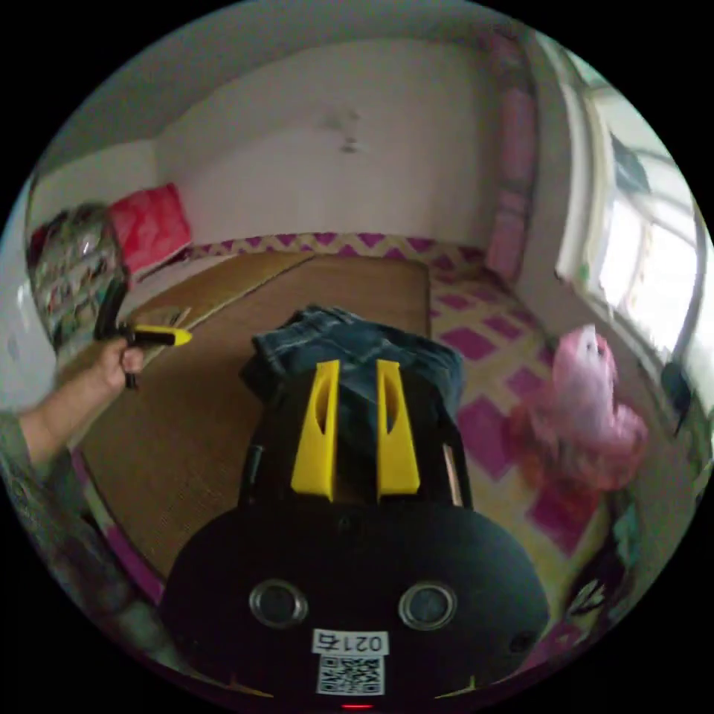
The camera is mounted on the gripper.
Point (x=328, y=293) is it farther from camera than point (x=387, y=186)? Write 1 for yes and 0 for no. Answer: 0
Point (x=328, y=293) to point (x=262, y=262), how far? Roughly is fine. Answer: 3 feet
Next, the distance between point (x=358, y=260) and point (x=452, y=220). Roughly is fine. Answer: 3 feet
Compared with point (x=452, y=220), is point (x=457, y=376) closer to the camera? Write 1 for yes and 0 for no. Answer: 1
